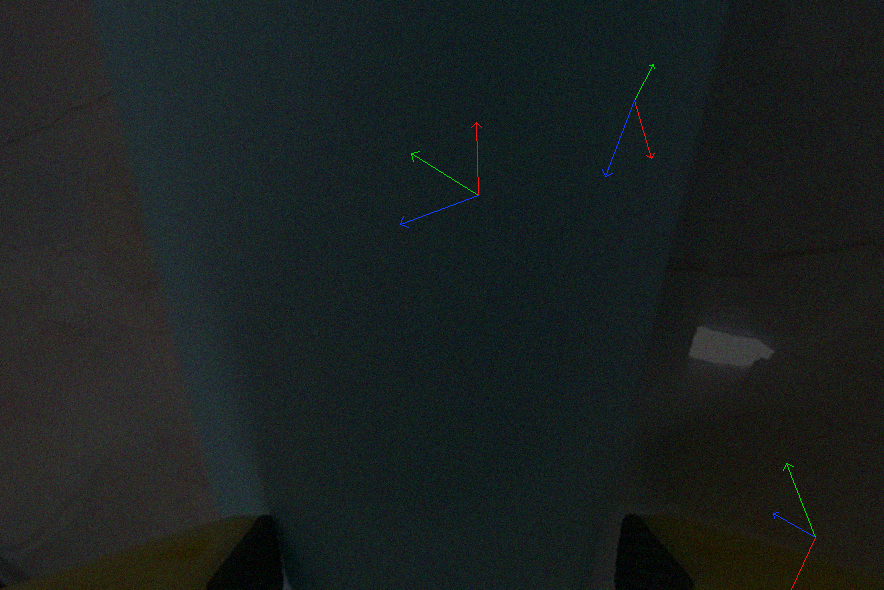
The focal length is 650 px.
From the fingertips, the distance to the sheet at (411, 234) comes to 0.05 m.
